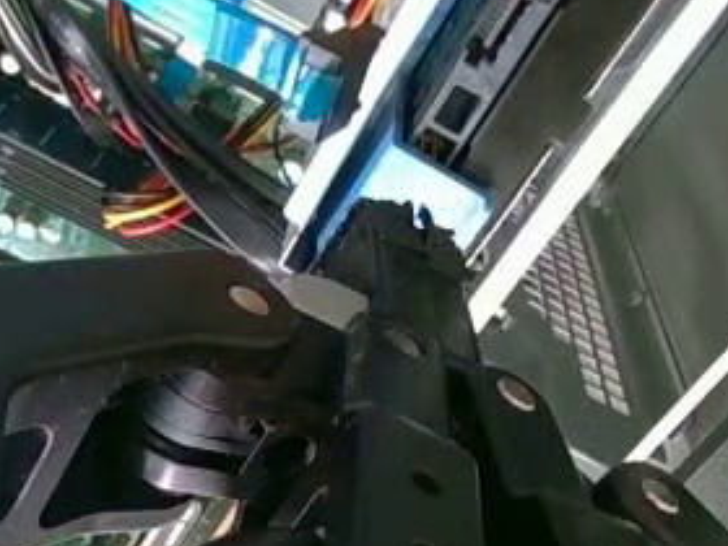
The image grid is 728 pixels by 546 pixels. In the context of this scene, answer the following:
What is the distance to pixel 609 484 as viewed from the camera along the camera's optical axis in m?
0.116

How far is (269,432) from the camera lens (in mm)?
110

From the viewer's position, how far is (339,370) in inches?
4.62

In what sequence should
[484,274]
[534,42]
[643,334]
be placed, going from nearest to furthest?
[534,42], [484,274], [643,334]

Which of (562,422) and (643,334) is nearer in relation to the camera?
(562,422)

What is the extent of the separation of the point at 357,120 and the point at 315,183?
0.58 inches

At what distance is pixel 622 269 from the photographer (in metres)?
0.296

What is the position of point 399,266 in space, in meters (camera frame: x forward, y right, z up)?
(0.142, 0.005, 0.001)

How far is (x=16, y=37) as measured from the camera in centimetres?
25.6

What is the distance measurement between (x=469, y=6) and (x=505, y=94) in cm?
1.7

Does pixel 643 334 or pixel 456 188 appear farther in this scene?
pixel 643 334

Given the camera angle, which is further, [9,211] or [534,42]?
[9,211]

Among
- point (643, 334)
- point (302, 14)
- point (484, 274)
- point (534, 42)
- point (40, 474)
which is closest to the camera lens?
point (40, 474)

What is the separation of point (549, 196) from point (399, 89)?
33mm

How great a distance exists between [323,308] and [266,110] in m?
0.157

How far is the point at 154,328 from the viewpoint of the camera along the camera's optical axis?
0.099 m

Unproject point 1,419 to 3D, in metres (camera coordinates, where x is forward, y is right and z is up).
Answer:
(0.078, -0.028, -0.011)

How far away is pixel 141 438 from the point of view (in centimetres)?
10.7

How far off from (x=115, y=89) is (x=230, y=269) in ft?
0.520

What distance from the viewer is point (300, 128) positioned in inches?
10.90

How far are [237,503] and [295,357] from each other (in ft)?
0.057

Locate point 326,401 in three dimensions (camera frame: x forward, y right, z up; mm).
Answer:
(114, -4, -14)

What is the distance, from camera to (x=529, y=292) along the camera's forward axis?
26.0 cm
